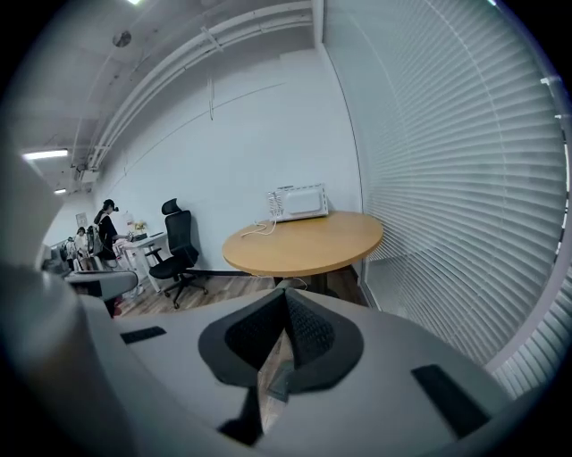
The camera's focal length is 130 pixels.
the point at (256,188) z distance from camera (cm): 134
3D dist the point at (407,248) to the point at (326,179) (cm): 93
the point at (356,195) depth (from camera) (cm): 121
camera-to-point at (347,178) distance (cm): 119
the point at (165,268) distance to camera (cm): 117
